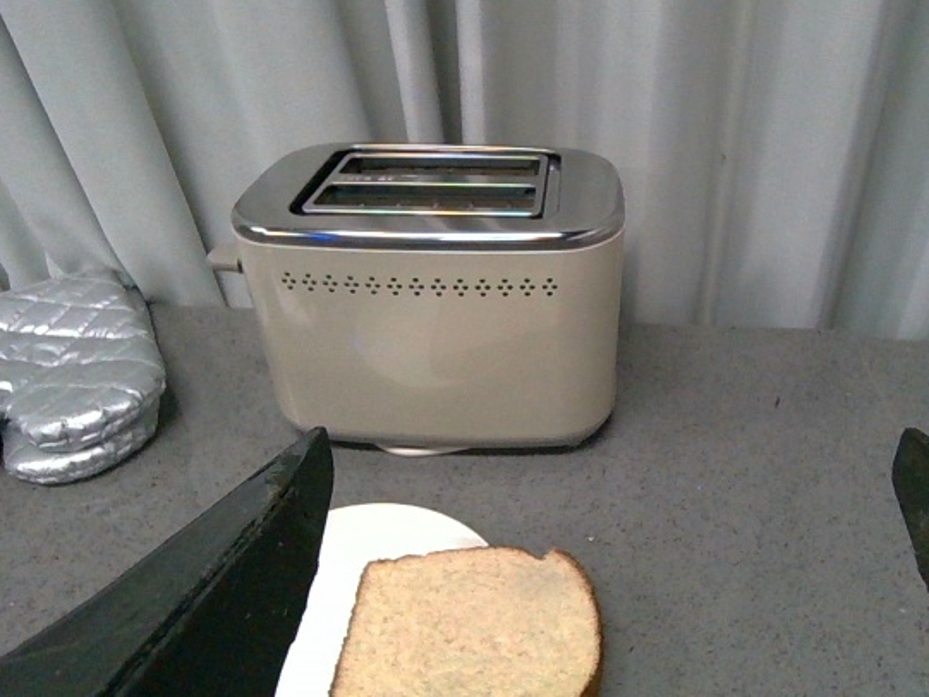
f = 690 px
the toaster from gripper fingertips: 32.2 centimetres
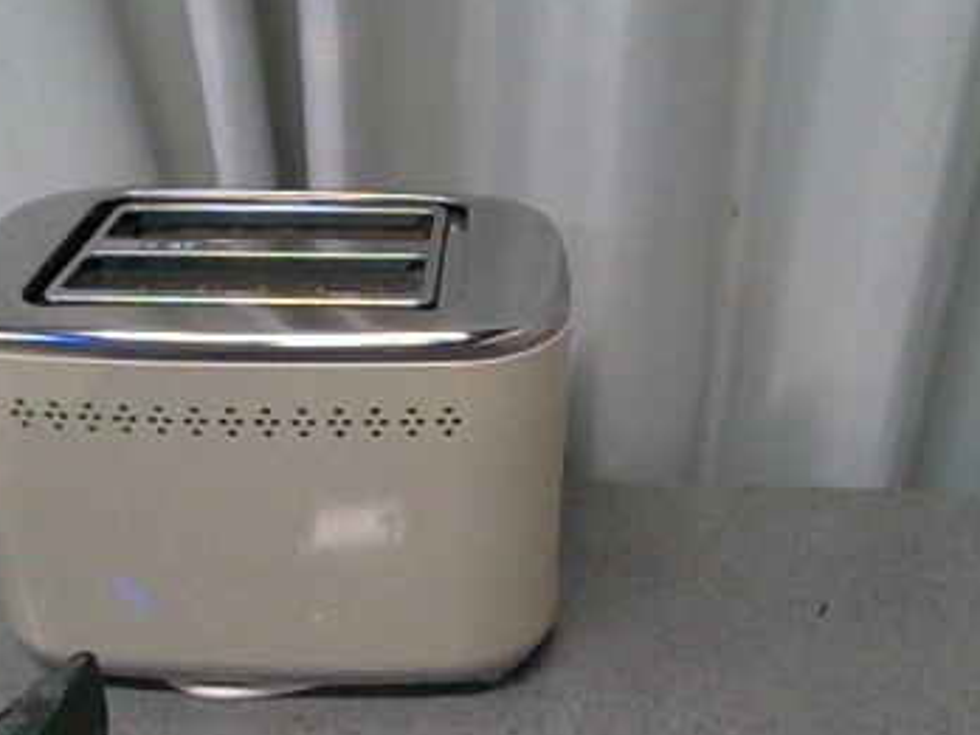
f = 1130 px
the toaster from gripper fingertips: 32.4 centimetres
